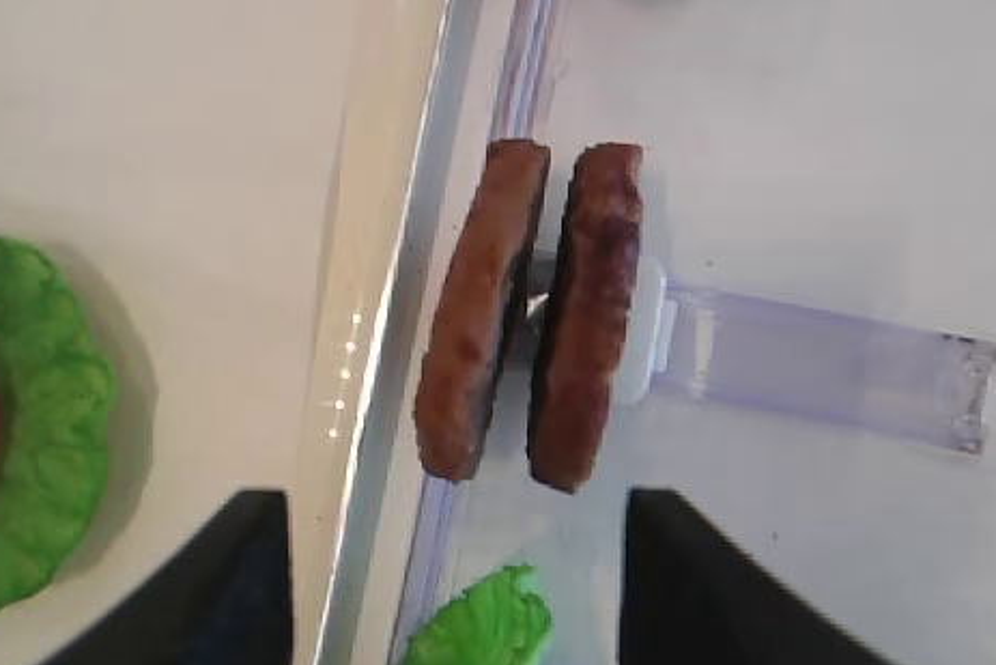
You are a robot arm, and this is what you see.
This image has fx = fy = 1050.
The fingertips would draw even with the lettuce leaf located at (1, 554) after a forward move of 15.5 cm.
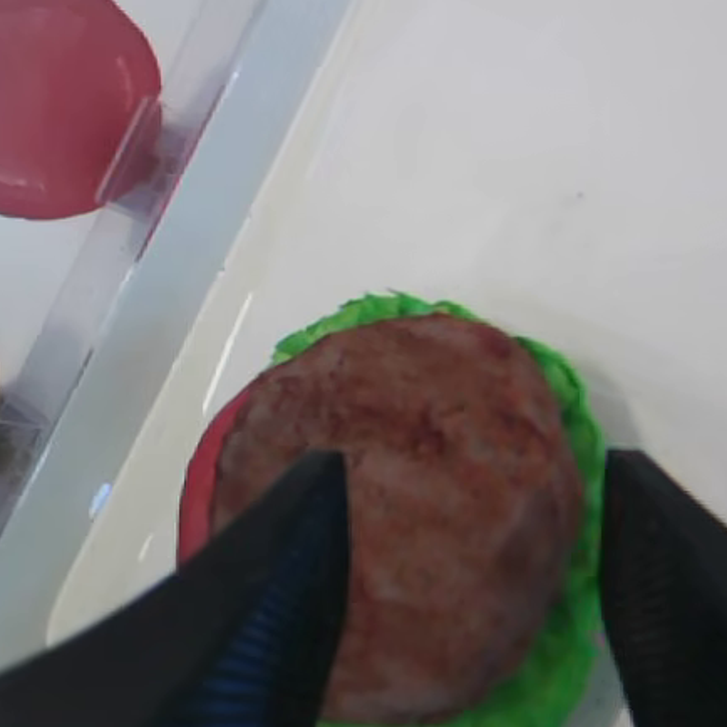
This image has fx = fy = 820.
The fingertips would draw even with the meat patty located at (439, 411) after a forward move of 3.9 cm.
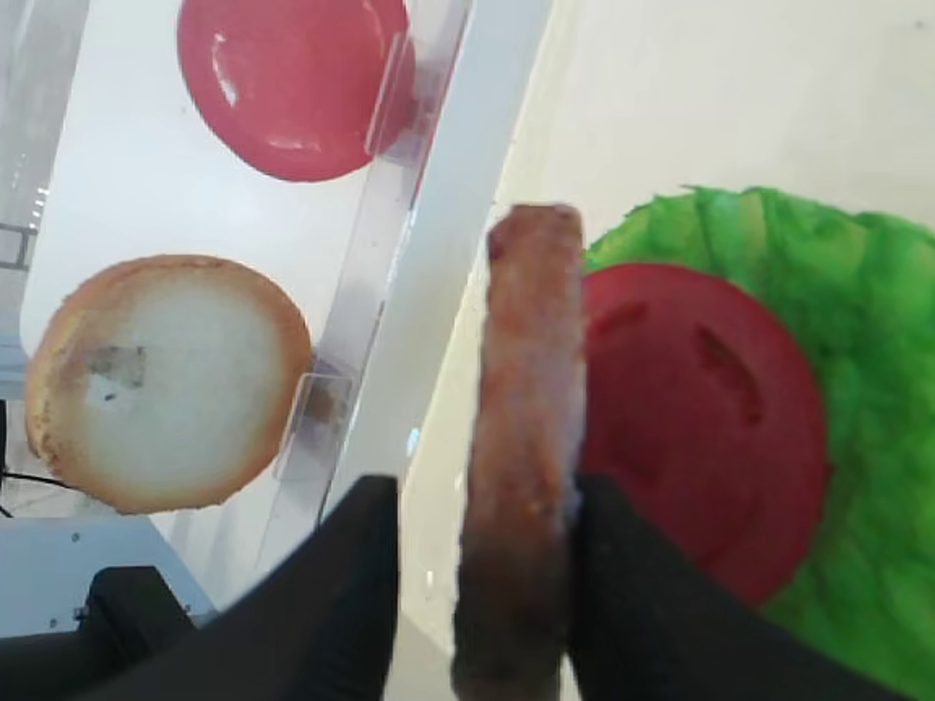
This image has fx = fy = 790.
The fingertips would draw even with the red tomato slice located at (284, 73) after a forward move of 16.5 cm.
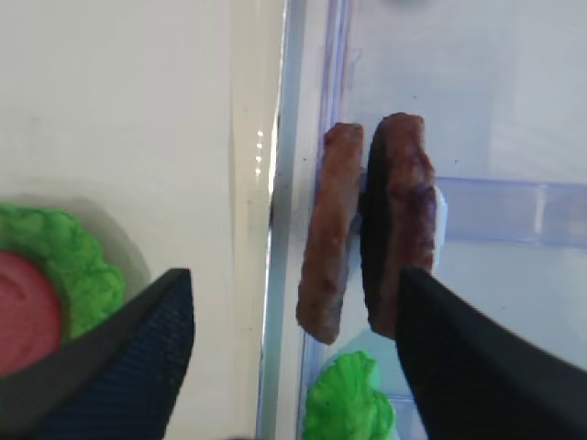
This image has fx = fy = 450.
The fingertips would draw even with the red tomato slice located at (29, 300) after a forward move of 8.5 cm.
